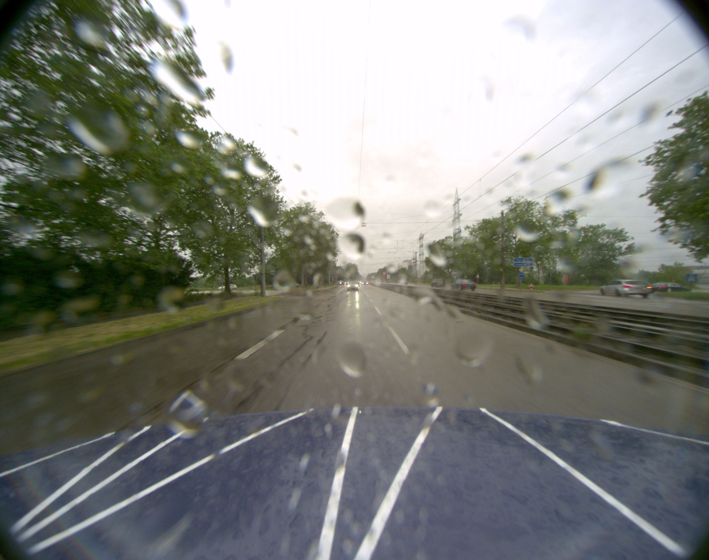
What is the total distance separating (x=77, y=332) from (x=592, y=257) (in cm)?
9327

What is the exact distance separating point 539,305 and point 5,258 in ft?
90.3

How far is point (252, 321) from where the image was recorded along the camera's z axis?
10.8 meters

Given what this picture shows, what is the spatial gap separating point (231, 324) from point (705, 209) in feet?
96.3

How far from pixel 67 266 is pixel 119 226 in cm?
303

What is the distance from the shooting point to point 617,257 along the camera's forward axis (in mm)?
59964

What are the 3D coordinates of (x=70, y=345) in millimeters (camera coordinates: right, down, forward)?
(-7831, 1730, 6844)

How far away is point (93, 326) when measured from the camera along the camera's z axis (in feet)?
33.1

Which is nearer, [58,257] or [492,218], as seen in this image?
[58,257]

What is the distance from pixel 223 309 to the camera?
1497 cm

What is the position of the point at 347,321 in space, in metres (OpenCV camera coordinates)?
(-0.35, 1.57, 10.03)

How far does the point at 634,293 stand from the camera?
19699mm

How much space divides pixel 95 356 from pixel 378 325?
765 cm

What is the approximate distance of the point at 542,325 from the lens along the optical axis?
874cm

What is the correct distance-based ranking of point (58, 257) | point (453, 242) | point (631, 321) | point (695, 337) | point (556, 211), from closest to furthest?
point (695, 337) → point (631, 321) → point (58, 257) → point (556, 211) → point (453, 242)

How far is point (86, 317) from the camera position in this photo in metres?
13.0

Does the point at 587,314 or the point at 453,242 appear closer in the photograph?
the point at 587,314

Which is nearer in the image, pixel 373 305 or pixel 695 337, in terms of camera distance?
pixel 695 337

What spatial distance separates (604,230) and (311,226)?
64.6 m

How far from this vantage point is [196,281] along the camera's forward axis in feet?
90.3

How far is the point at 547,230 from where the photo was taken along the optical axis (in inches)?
1504

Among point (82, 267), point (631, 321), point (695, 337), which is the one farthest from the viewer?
point (82, 267)

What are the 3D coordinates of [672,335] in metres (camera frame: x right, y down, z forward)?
(8.55, 1.42, 6.73)
